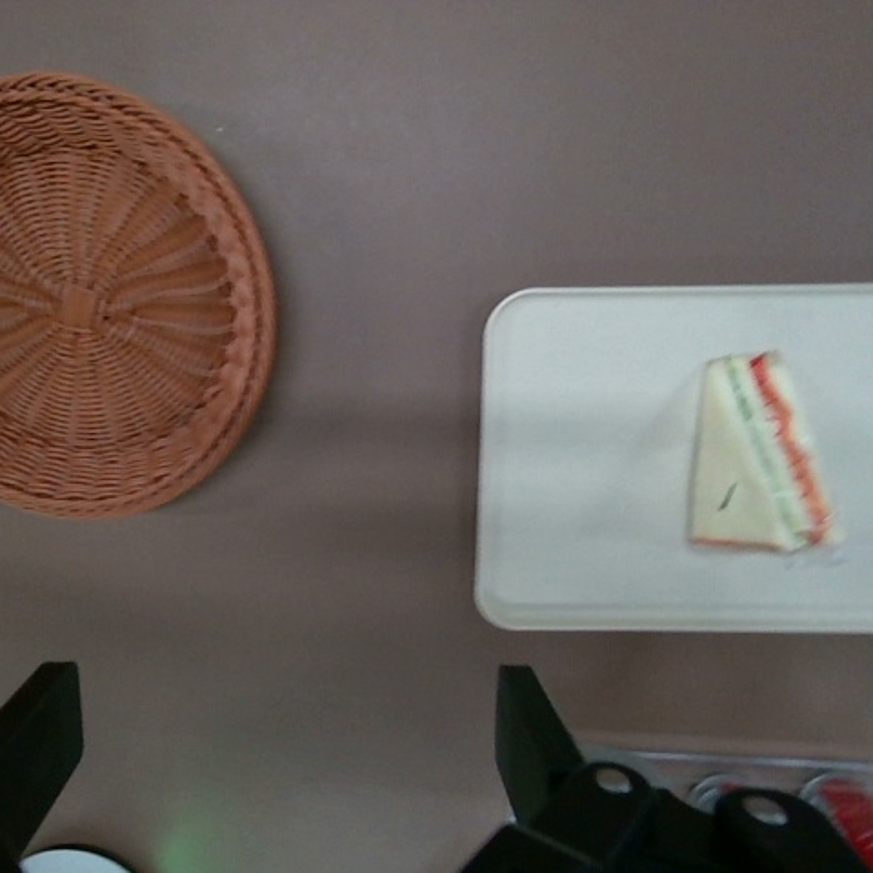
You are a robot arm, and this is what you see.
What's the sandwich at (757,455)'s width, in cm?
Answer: About 8.2 cm.
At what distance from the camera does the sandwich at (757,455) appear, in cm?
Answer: About 51.9 cm.
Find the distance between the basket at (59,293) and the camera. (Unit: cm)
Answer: About 50.7 cm.
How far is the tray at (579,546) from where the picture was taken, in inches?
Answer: About 21.6 in.
